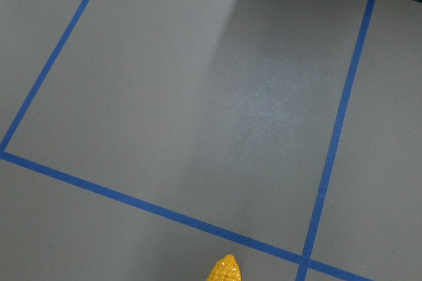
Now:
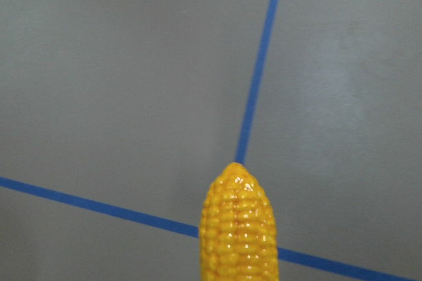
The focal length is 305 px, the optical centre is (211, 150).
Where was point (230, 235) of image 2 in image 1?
moved
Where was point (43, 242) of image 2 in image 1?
out of view
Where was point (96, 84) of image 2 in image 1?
out of view
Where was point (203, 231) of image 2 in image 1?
moved
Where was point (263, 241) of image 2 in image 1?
moved
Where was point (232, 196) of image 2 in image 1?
moved
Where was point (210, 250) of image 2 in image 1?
moved
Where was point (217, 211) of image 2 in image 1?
moved
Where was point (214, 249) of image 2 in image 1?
moved
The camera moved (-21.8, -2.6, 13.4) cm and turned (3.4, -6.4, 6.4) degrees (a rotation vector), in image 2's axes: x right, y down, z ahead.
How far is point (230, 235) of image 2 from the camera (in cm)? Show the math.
In image 1: it moved, so can't triangulate
Estimated depth ≈ 14.1 cm
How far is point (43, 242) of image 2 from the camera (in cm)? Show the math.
In image 1: out of view, so can't triangulate
Estimated depth ≈ 30.5 cm
